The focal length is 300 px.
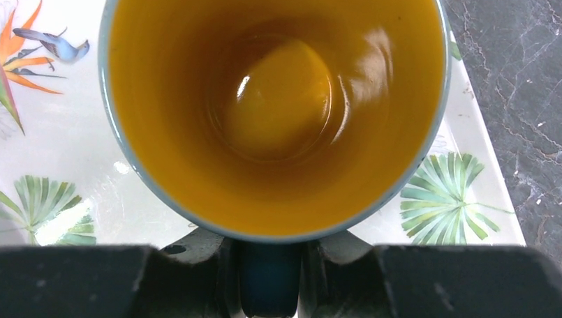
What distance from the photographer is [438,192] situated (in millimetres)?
200

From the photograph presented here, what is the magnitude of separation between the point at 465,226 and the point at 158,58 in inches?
8.36

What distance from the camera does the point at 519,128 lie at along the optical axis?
0.667 feet

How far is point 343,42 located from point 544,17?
0.17 m

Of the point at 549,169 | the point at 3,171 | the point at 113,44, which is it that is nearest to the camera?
the point at 113,44

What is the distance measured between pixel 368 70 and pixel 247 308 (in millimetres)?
93

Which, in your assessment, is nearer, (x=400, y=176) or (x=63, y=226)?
(x=400, y=176)

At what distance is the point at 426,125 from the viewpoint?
0.256 ft

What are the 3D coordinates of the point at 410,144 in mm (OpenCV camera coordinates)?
(35, -4, 82)

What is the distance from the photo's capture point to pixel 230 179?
112mm

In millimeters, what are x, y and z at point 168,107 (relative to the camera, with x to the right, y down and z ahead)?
(-37, -17, 98)

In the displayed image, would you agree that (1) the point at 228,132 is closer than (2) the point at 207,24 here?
No

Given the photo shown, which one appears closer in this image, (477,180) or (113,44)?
(113,44)

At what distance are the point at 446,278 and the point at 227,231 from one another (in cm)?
5.6

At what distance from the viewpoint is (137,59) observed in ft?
0.26

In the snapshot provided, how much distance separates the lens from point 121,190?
0.617ft

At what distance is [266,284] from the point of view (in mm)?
98

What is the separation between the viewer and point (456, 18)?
191 millimetres

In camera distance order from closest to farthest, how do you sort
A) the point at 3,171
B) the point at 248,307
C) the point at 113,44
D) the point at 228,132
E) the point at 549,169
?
1. the point at 113,44
2. the point at 248,307
3. the point at 228,132
4. the point at 3,171
5. the point at 549,169

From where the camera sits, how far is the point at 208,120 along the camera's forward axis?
136mm

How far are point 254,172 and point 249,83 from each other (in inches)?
1.73

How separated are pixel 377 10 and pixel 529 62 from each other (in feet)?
0.56

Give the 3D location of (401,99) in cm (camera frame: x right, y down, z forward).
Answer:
(3.6, -1.8, 9.1)
